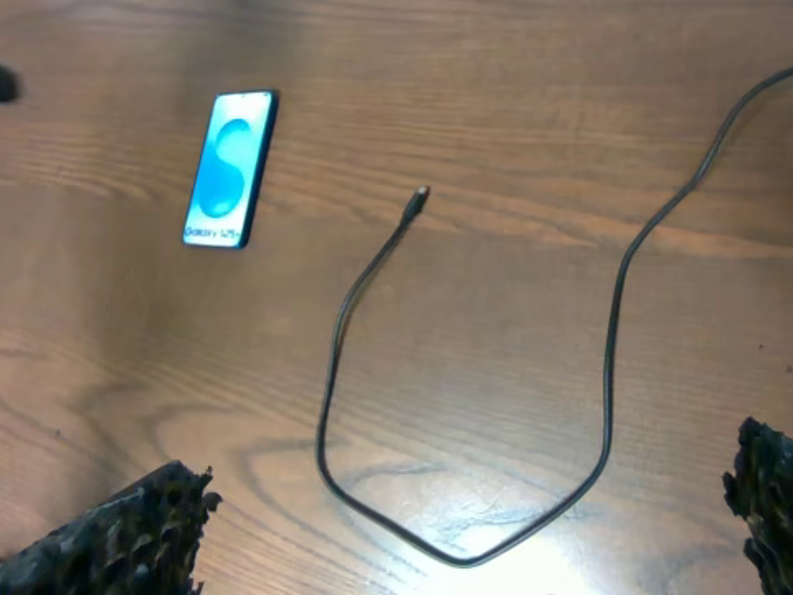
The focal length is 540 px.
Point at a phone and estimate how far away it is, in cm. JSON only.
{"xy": [237, 142], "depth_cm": 51.0}
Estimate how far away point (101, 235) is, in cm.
56.3
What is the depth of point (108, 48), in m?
0.619
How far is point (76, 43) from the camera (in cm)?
64.2
